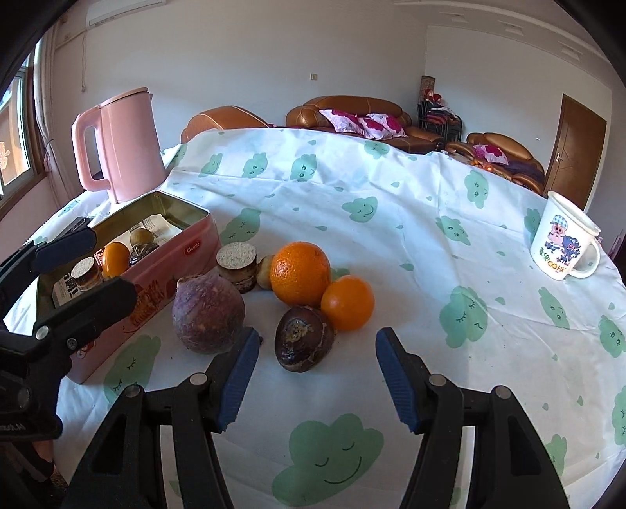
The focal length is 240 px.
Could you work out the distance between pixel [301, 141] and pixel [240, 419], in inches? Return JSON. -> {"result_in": 15.9}
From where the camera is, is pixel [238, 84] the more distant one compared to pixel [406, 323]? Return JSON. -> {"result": true}
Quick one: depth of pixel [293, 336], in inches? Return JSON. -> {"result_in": 5.3}
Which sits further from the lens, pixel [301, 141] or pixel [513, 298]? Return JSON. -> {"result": "pixel [301, 141]"}
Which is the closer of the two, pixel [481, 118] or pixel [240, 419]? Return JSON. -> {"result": "pixel [240, 419]"}
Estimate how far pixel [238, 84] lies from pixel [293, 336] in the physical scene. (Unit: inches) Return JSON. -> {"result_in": 104.6}
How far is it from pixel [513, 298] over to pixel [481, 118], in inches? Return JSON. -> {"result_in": 170.3}
